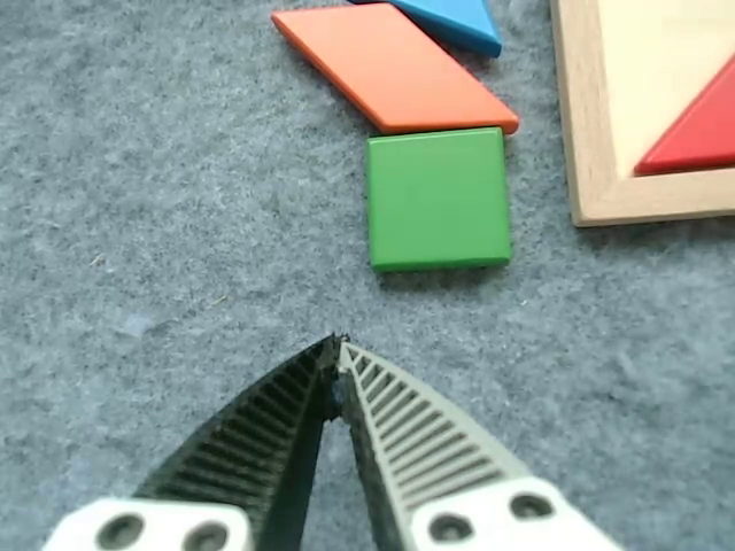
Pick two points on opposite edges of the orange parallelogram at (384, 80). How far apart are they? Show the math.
Physical span ≈ 2.6 cm
Edge pixels: (359, 109), (426, 36)
Span in the image = √((426 − 359)² + (109 − 36)²) = 99 px
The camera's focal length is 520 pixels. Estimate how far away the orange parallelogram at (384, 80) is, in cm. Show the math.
Distance from the camera = focal length × physical span / span in the image = 520 × 2.6 / 99 = 13.7 cm
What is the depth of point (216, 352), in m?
0.145
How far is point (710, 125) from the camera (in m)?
0.123
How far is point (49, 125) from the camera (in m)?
0.162
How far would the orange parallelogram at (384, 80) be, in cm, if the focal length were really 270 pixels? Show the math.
Distance from the camera = focal length × physical span / span in the image = 270 × 2.6 / 99 = 7.1 cm
